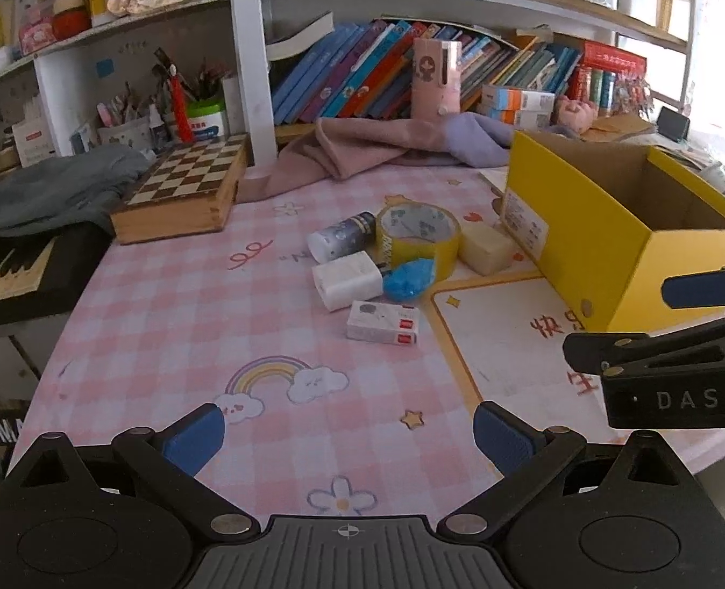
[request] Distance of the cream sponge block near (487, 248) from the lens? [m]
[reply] 0.378 metres
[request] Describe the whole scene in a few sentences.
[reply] A table with a pink and white checked cover holds a small cluster of items, including a roll of yellow tape and a few small white objects. Shelves of books and stationery stand behind it, with a chessboard box on the left and an open yellow box on the right. Dark gripper fingers with blue pads reach in from the bottom of the view.
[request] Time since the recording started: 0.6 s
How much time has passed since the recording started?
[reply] 0.6 seconds have passed since the recording started.
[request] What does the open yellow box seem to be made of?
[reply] It seems to be made of cardboard.
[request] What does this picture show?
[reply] It shows a robot gripper in front of a pink checked tabletop with small household items on it and bookshelves behind.
